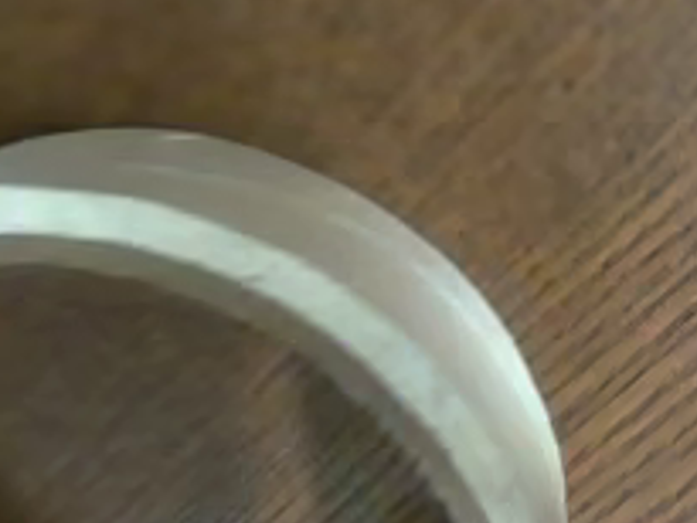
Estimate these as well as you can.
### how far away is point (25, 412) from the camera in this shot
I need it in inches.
roughly 5.0in

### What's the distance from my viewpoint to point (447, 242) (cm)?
roughly 11.3cm

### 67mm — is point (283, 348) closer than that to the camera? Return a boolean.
false

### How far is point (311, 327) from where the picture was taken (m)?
roughly 0.091m

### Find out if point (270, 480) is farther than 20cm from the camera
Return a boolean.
false

